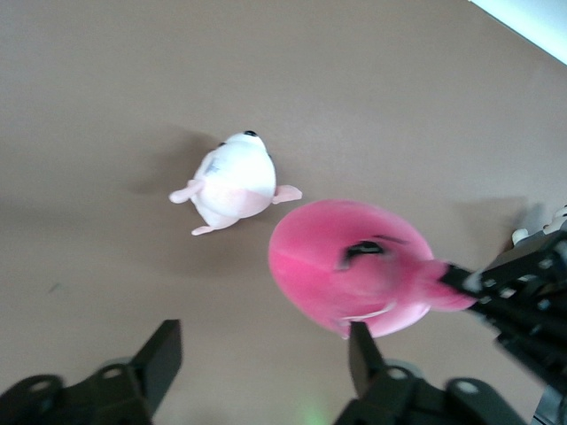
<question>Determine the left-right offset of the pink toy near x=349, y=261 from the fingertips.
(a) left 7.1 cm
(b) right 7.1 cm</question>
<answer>b</answer>
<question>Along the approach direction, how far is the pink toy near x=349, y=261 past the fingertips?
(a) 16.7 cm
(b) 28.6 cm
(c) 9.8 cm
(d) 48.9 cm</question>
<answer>a</answer>
